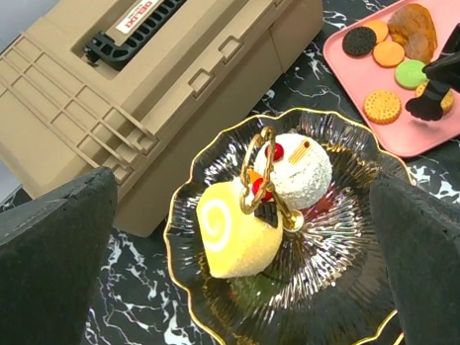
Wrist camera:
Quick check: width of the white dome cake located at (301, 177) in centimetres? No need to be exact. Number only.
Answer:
4
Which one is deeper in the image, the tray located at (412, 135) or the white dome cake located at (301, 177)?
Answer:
tray
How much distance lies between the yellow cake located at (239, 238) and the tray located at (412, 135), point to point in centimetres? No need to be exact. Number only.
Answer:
36
